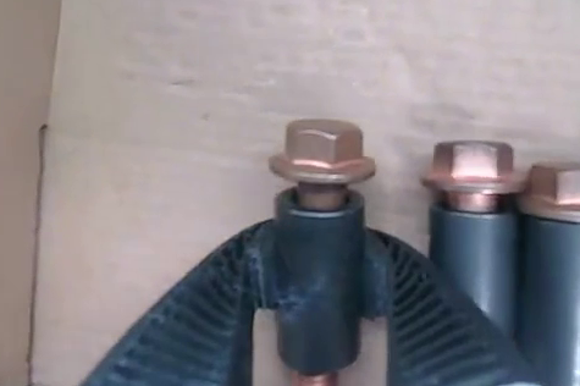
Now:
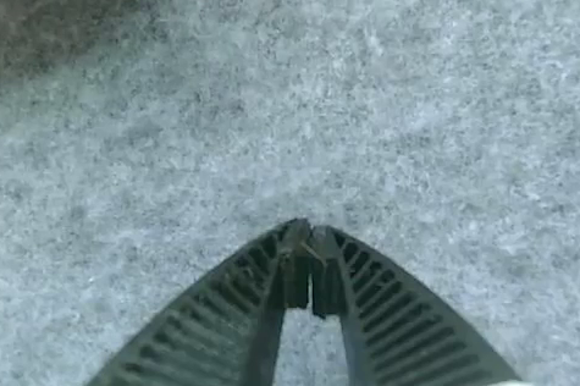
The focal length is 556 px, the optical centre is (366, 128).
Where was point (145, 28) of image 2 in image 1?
out of view
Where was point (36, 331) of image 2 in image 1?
out of view
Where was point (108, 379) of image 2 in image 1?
on the gripper
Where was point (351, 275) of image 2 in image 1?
on the gripper
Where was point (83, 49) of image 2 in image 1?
out of view
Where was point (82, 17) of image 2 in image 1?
out of view
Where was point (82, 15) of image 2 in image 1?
out of view
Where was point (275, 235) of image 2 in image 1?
on the gripper
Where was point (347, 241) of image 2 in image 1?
on the gripper
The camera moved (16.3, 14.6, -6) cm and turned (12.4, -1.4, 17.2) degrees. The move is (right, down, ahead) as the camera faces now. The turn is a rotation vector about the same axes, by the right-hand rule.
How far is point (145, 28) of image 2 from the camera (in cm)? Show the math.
In image 1: out of view, so can't triangulate
Depth ≈ 15.7 cm
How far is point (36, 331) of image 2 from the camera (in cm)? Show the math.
In image 1: out of view, so can't triangulate
Depth ≈ 15.2 cm
